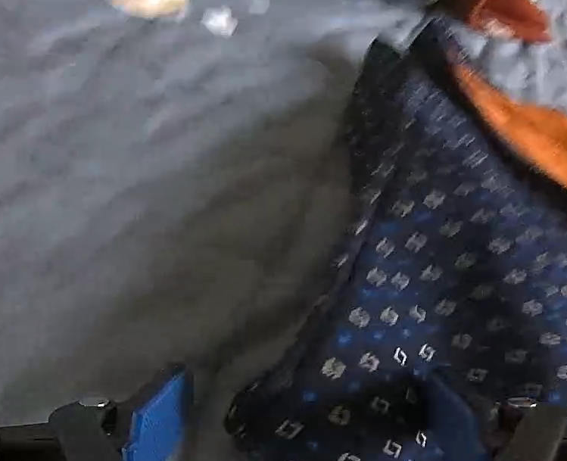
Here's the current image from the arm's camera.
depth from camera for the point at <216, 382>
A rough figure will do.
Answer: roughly 18 centimeters
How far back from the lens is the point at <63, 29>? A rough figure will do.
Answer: roughly 31 centimeters
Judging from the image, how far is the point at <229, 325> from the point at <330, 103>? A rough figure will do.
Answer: roughly 17 centimeters
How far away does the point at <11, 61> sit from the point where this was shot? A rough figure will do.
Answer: roughly 28 centimeters
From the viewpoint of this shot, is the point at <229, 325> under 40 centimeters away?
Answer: yes
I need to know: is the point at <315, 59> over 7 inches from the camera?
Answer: yes
